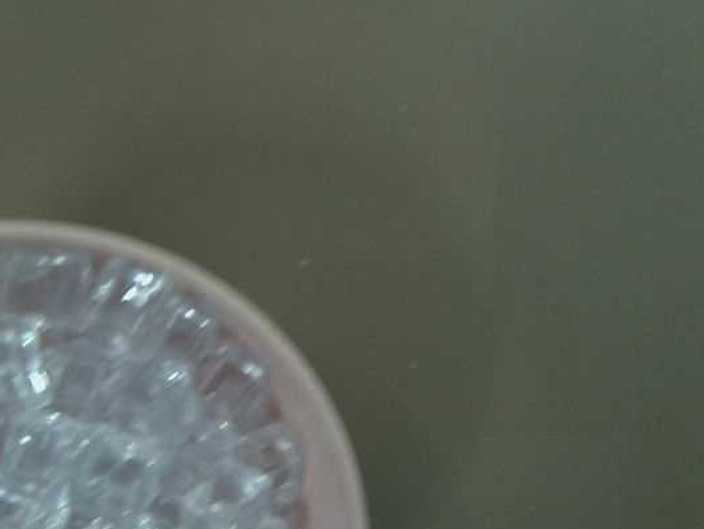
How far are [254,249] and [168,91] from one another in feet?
0.245

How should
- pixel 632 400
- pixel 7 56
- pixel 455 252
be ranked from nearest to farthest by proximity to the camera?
pixel 7 56 < pixel 455 252 < pixel 632 400

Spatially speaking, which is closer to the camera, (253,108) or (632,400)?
(253,108)

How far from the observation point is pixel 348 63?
10.70 inches

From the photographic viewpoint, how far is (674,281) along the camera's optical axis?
31.2 cm

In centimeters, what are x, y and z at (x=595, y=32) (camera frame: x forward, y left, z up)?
(29.8, -11.4, 10.9)

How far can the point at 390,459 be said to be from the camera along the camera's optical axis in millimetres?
282

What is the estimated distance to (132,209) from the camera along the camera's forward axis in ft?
0.832

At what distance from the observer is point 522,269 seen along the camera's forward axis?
294 millimetres

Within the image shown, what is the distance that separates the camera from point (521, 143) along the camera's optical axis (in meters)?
0.291

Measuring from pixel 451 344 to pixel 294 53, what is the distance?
14.7cm

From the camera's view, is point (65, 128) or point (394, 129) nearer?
point (65, 128)

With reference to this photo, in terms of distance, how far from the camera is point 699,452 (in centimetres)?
32.0

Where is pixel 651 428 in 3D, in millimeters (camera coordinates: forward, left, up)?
(313, -149, -81)

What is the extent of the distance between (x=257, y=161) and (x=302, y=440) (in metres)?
0.117

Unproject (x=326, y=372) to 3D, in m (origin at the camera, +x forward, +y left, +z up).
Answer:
(0.274, 0.011, -0.048)

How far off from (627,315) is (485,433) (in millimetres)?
91

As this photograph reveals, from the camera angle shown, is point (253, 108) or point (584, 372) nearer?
point (253, 108)

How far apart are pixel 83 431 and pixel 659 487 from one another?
27.4 cm

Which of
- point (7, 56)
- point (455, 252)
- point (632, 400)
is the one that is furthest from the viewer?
point (632, 400)

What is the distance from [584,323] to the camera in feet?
0.991

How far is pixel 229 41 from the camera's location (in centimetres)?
26.0

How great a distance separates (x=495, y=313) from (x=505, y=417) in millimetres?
50
